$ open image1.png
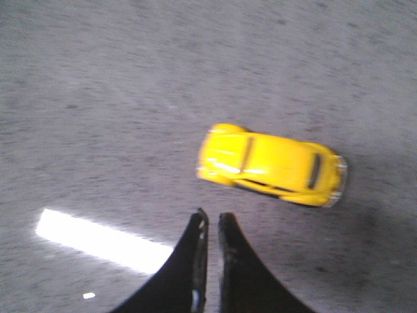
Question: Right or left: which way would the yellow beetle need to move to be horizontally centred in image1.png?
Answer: left

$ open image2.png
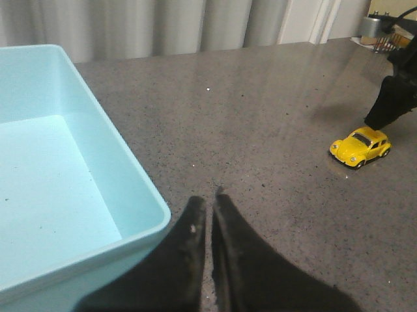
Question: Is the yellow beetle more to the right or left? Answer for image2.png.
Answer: right

